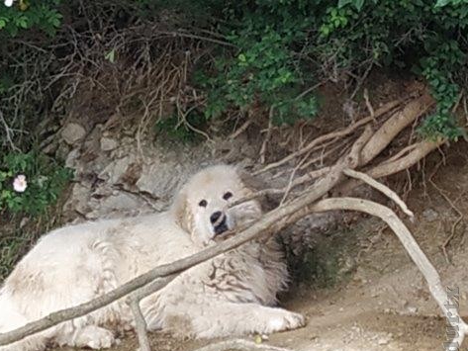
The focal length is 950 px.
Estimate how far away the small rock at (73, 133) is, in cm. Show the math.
Edge pixels: (64, 142), (82, 125)
Real size ≈ 17.0 cm
Size in the image = √((82 - 64)² + (142 - 125)²) = 25 px
Distance = focal length × real size / size in the image = 950 × 17.0 / 25 = 646.0 cm
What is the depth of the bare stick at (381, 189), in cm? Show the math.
Edge pixels: (345, 168), (413, 214)
Real size ≈ 43.5 cm
Size in the image = √((413 - 345)² + (214 - 168)²) = 82 px
Distance = focal length × real size / size in the image = 950 × 43.5 / 82 = 504.0 cm
